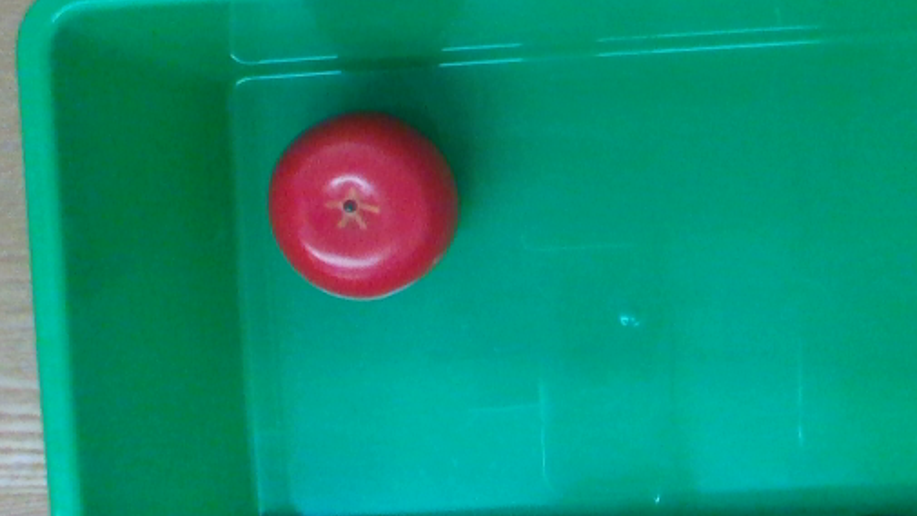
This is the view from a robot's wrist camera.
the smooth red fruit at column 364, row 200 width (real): 71 mm
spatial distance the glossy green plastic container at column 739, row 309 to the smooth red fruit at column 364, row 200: 174 mm
